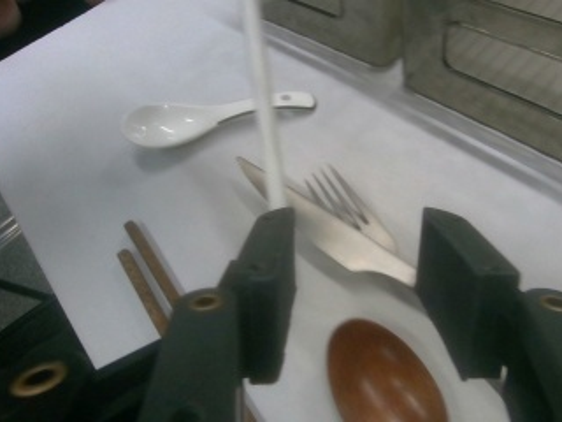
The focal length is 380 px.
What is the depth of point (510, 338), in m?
0.072
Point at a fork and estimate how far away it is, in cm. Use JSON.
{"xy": [334, 196], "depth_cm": 22.9}
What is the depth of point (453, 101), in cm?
23.7
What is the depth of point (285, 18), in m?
0.308
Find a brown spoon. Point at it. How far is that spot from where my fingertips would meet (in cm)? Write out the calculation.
Where the fingertips would meet: pixel (352, 233), depth: about 11.2 cm
Brown spoon: pixel (383, 385), depth: about 15.8 cm
Ahead = object depth - fingertip depth = 15.8 - 11.2 = 4.6 cm
Right of the fingertips: about 1.6 cm
Down from the fingertips: about 6.6 cm
Total distance = sqrt(ahead^2 + right^2 + down^2) = sqrt(4.6^2 + 1.6^2 + 6.6^2) = 8.2 cm
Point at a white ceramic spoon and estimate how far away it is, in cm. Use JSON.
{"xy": [160, 125], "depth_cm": 26.8}
